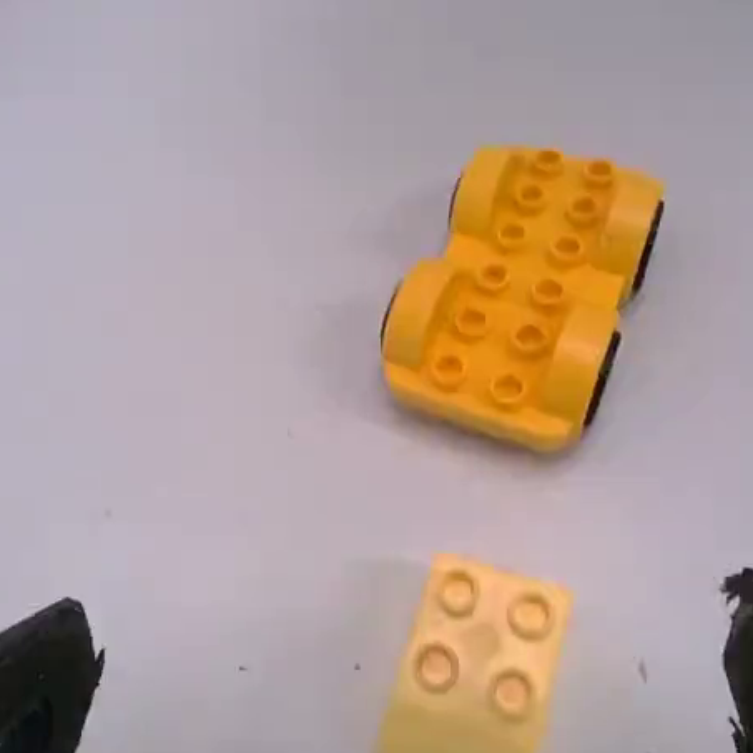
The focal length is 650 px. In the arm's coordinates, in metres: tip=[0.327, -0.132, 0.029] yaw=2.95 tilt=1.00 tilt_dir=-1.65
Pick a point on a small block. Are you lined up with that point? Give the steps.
Small block: at (481, 677)
Spot straight below the gripper: (447, 670)
Gap right in the picture ≈ 0.007 m
Gap up in the picture ≈ -0.002 m
Picture right, in the arm's axes = (cos(yaw), sin(yaw)) = (cos(2.95), sin(2.95)) = (-0.982, 0.190)
Picture up, in the arm's axes = (-sin(yaw), cos(yaw)) = (-0.190, -0.982)
Move = gap right × picture right + gap up × picture up = 0.007 × (-0.982, 0.190) + (-0.002) × (-0.190, -0.982) = (-0.006, 0.003) m
Target = tip + move = (0.327, -0.132) + (-0.006, 0.003) = (0.321, -0.129) m
Distance to move = √((-0.006)² + 0.003²) = 0.007 m
Lined up (within 0.02 m)? 0.007 < 0.02, so yes
